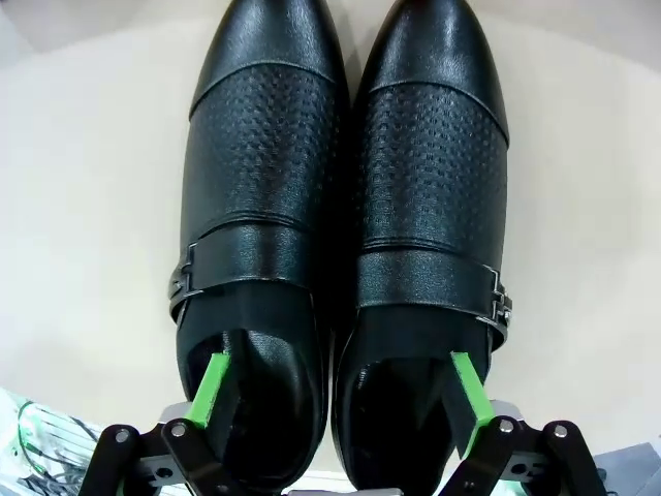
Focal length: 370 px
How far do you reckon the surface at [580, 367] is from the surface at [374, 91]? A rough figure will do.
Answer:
~247 mm.
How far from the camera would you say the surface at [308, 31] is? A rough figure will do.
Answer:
~148 mm.
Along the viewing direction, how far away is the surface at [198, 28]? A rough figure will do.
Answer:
~184 mm.
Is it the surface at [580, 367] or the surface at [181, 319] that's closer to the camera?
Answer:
The surface at [181, 319].
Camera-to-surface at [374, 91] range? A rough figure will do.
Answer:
~153 mm.
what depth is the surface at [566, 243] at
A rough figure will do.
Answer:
~207 mm.
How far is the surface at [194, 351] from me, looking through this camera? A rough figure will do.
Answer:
~130 mm.
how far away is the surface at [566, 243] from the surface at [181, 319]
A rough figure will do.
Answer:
~223 mm.
